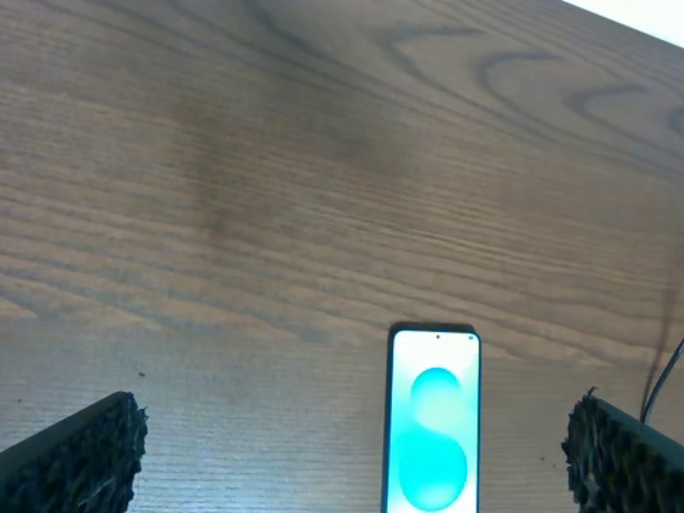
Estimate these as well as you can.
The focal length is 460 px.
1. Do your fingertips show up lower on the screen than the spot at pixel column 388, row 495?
No.
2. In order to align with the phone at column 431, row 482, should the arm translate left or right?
Right for the phone.
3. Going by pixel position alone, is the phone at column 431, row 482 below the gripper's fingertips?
Yes.
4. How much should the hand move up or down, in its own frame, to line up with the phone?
Around 8.8 in down, I think.
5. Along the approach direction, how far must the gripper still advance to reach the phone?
The phone: 6.2 in.
